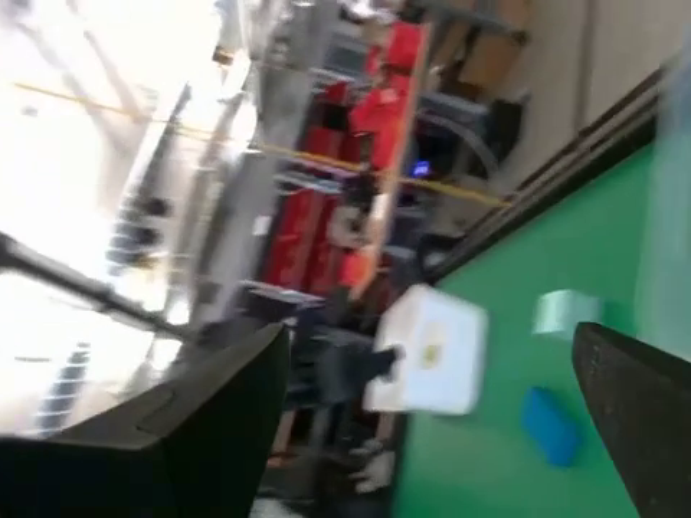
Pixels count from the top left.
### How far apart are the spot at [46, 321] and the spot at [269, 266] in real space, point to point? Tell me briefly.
Approximately 5.7 feet.

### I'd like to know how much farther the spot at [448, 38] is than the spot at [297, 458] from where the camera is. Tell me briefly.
Roughly 8.8 feet farther from the camera.

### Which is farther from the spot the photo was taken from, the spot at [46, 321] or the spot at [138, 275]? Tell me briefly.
The farther one is the spot at [138, 275].

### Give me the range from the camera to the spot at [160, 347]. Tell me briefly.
I'd estimate 14.9 feet.

